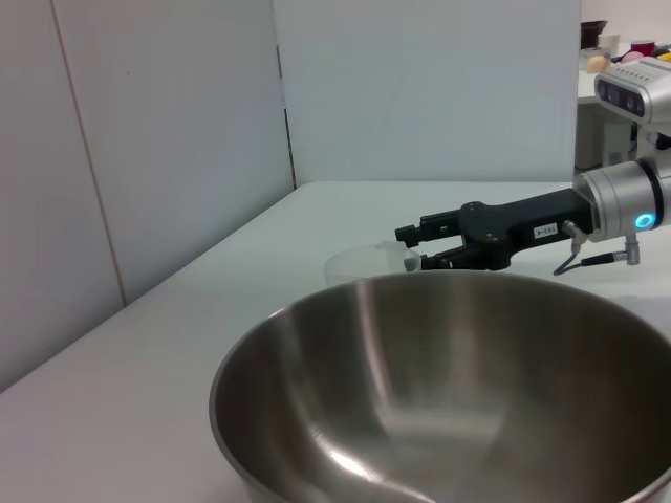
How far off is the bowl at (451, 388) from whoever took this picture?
40.6 cm
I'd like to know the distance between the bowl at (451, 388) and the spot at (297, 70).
61.5 cm
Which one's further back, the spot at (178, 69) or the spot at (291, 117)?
the spot at (291, 117)
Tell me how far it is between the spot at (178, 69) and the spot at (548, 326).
49.7 cm
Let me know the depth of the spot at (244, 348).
35.1 cm
